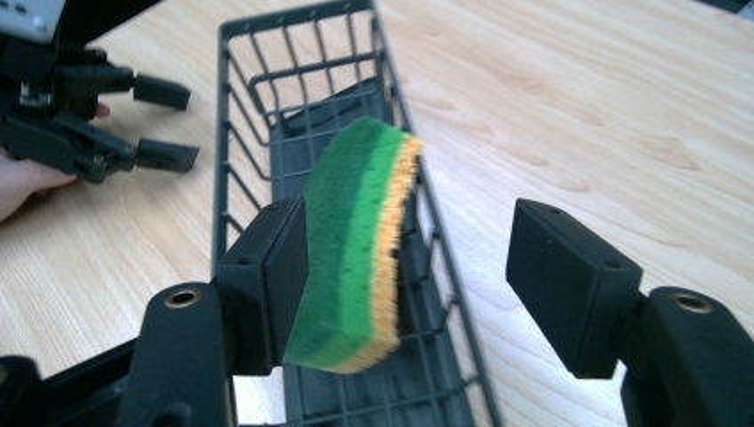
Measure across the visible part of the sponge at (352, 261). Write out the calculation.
Actual span ≈ 9.6 cm
Opposite edges: (338, 372), (371, 117)
Apparent span = √((371 - 338)² + (372 - 117)²) = 257 px
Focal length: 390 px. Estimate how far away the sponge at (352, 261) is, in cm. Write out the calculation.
Depth = focal length · actual span / apparent span = 390 · 9.6 / 257 = 14.6 cm
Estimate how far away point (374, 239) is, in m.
0.142
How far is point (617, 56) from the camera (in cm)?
32.2
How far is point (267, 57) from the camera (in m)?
0.361
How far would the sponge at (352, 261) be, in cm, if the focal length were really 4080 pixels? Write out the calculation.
Depth = focal length · actual span / apparent span = 4080 · 9.6 / 257 = 152.4 cm
